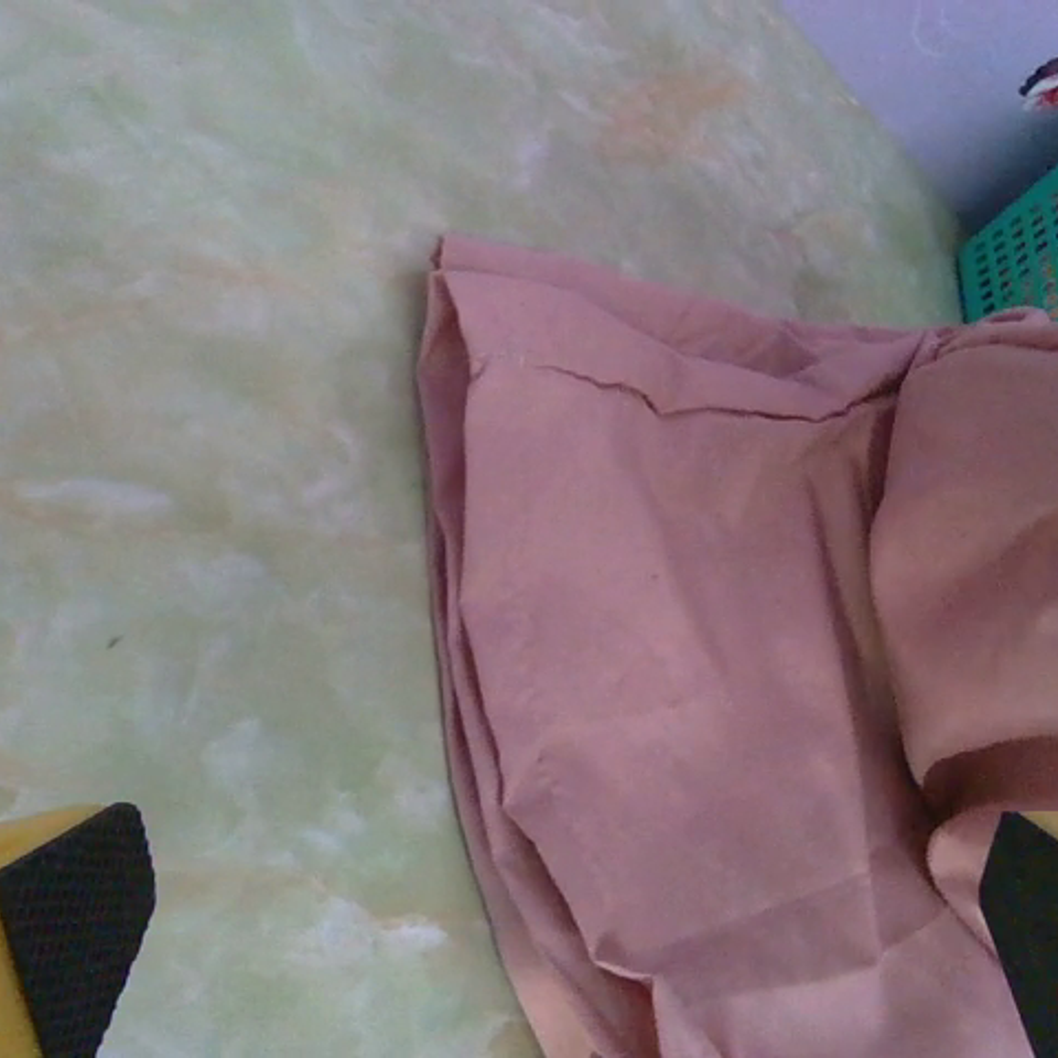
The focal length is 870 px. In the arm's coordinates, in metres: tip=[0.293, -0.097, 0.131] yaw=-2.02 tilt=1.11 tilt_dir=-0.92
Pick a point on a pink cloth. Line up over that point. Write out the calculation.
Pink cloth: at (801, 600)
Spot straight below the gripper: (177, 841)
Gap right in the image ≈ 0.213 m
Gap up in the image ≈ 0.099 m
Image right, in the arm's axes = (cos(yaw), sin(yaw)) = (cos(-2.02), sin(-2.02)) = (-0.434, -0.901)
Image up, in the arm's axes = (-sin(yaw), cos(yaw)) = (0.901, -0.434)
Move = gap right * image right + gap up * image up = 0.213 * (-0.434, -0.901) + 0.099 * (0.901, -0.434) = (-0.003, -0.235) m
Target = tip + move = (0.293, -0.097) + (-0.003, -0.235) = (0.290, -0.332) m
Length of the move = sqrt((-0.003)^2 + (-0.235)^2) = 0.235 m
Already lined up (within 0.02 m)? 0.235 >= 0.02, so no
